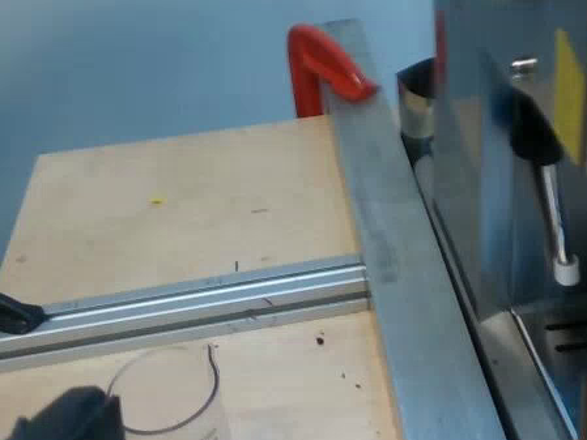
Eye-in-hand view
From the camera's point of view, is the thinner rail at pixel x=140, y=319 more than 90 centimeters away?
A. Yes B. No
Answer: B
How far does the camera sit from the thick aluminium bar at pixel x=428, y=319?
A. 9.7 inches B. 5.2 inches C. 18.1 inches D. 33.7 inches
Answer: C
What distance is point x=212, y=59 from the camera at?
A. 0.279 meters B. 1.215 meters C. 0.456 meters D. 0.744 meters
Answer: B
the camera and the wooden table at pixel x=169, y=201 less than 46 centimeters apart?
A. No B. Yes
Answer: A
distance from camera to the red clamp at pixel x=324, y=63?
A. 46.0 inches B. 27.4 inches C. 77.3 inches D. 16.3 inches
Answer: B
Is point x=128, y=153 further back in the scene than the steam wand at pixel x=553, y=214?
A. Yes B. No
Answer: A
